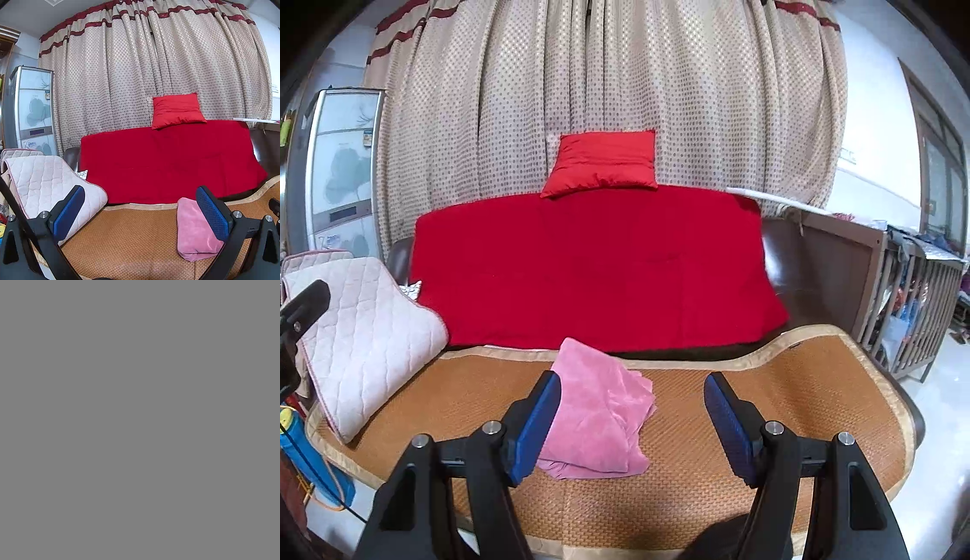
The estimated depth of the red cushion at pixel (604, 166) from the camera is nine hundred twenty-eight millimetres.
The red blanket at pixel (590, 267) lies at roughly eight hundred sixty-eight millimetres from the camera.
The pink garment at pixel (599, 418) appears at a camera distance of four hundred four millimetres.
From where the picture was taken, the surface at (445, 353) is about seven hundred thirty-two millimetres away.
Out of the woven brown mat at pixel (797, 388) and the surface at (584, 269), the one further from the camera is the surface at (584, 269).
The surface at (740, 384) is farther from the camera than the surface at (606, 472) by two hundred sixty millimetres.
